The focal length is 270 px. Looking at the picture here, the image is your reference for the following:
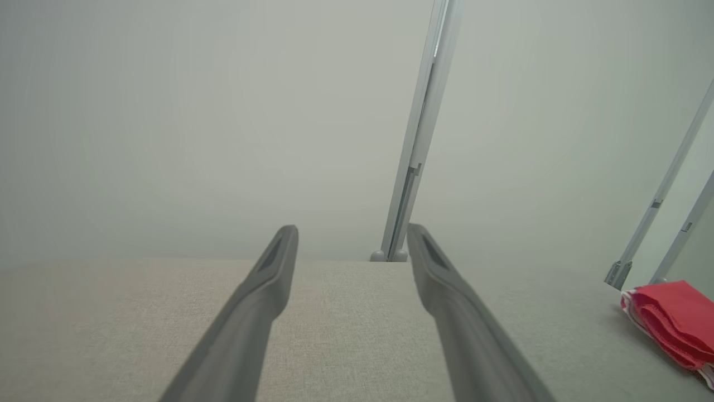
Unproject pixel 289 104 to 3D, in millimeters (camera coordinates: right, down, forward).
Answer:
(-143, -234, 581)

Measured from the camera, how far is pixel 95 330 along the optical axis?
25.5 centimetres

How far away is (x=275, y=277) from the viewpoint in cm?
8.1

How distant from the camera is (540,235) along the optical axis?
2.993 feet

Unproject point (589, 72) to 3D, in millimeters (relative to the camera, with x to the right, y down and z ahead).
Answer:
(639, -386, 718)

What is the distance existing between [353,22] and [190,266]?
1.790 feet

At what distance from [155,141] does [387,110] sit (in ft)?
1.630

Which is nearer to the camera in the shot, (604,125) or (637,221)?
(604,125)

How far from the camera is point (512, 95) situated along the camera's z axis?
27.42 inches

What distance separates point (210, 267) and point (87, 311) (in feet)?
0.447

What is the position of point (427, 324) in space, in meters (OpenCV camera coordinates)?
(0.086, 0.134, 0.330)

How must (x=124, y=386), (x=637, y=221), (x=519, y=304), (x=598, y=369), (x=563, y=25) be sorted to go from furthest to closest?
(x=637, y=221)
(x=563, y=25)
(x=519, y=304)
(x=598, y=369)
(x=124, y=386)

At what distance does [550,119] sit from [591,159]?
0.754 feet

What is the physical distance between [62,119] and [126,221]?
0.730 ft

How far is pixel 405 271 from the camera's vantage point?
0.452 meters

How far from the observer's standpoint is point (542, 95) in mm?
715

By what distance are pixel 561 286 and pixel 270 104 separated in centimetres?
67.1

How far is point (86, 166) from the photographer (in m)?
0.525

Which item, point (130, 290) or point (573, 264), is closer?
point (130, 290)

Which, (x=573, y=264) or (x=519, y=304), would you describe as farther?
(x=573, y=264)

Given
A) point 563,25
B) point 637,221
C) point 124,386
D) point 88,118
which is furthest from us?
point 637,221

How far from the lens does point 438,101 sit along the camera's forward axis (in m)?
0.661

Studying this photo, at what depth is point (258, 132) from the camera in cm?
58.7
